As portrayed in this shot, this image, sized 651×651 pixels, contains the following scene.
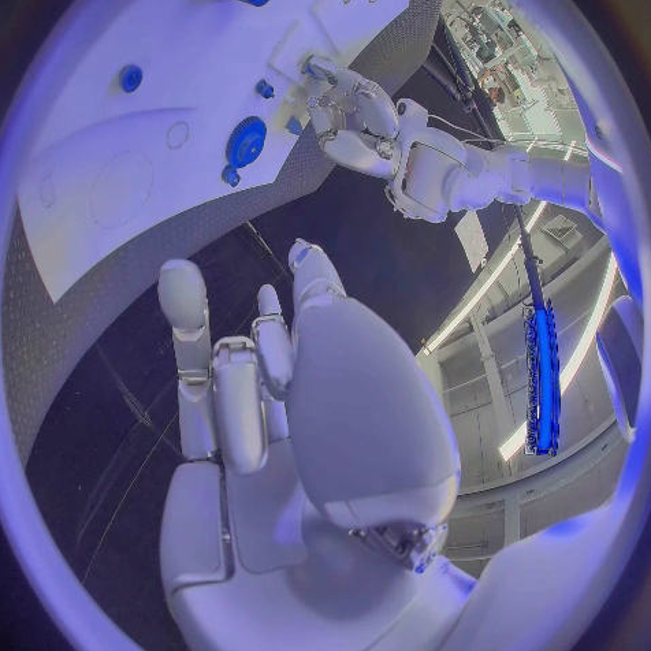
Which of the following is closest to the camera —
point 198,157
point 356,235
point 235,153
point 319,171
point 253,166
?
point 198,157

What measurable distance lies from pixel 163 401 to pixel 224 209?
61.8 centimetres

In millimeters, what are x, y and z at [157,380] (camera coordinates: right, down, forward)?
(-616, 165, 497)

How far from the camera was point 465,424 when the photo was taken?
7.041ft

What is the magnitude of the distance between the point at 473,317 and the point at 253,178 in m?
3.185

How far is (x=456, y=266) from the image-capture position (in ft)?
3.297

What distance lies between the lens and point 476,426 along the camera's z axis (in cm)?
200.4

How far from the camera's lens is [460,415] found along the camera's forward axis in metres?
2.293

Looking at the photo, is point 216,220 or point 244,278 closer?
point 216,220

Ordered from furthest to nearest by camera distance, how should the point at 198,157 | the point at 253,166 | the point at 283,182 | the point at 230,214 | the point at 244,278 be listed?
the point at 244,278, the point at 283,182, the point at 230,214, the point at 253,166, the point at 198,157

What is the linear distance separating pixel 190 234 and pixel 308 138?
0.284 metres

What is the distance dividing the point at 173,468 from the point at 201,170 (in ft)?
2.398

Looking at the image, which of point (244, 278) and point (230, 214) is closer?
point (230, 214)

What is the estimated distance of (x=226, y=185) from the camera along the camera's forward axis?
8.67 inches

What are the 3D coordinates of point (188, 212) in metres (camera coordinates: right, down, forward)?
(-0.183, -0.122, 0.188)

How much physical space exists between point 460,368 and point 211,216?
3.310 metres

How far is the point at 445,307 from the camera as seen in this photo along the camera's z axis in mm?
1091

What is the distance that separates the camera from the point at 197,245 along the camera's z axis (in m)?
0.262

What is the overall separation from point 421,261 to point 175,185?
3.832 feet

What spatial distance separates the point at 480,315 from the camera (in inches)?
91.85

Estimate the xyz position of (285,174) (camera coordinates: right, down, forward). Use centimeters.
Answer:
(-9.2, -28.2, 36.8)

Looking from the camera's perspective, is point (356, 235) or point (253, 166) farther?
point (356, 235)

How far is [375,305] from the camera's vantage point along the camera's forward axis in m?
1.086
